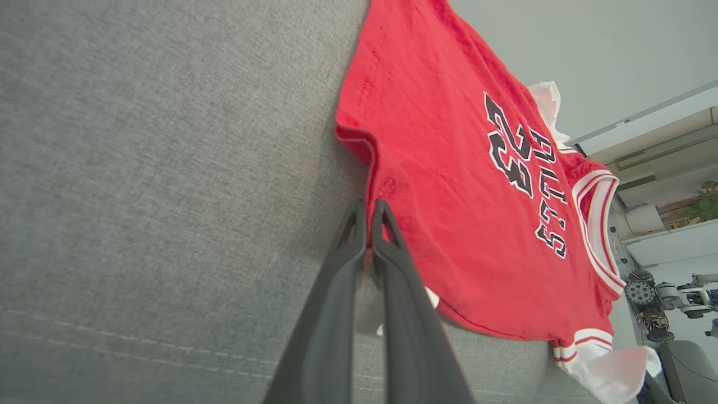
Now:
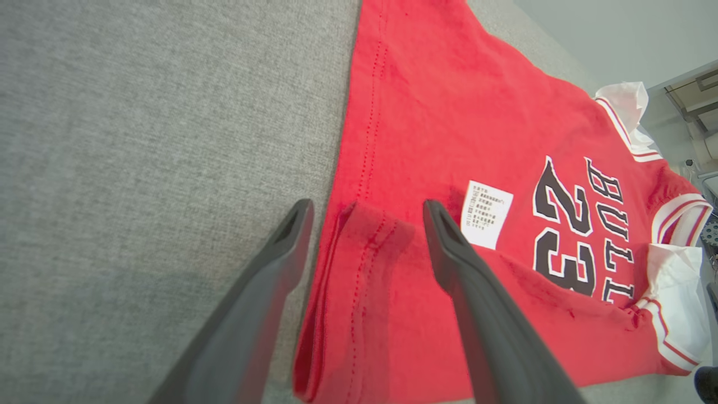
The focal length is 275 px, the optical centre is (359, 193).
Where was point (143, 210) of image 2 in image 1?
out of view
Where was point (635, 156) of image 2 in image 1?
[558, 147]
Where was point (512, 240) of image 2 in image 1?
[463, 130]
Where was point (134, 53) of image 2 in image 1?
out of view
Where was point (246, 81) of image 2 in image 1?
out of view
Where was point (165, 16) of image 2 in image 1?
out of view
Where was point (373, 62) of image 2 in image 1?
out of view
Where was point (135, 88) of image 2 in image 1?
out of view
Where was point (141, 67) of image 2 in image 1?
out of view
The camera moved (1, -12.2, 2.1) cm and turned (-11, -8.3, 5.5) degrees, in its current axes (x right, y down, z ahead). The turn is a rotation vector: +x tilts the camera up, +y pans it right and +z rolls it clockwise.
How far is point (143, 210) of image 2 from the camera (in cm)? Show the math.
Same point in image 1: out of view, so can't triangulate
Estimated depth ≈ 8.7 cm
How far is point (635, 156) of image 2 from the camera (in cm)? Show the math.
Same point in image 1: (558, 147)
Lens distortion: too large to triangulate
Estimated depth ≈ 28.5 cm
